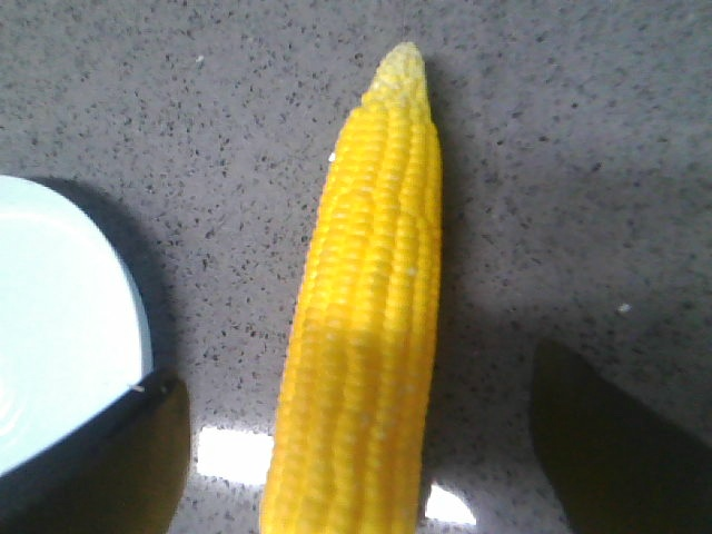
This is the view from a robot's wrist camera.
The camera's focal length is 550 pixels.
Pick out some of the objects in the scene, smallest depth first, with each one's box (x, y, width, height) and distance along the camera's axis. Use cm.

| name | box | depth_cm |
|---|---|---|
| yellow corn cob | [260, 42, 182, 492] | 16.1 |
| white plate | [0, 175, 151, 300] | 23.8 |

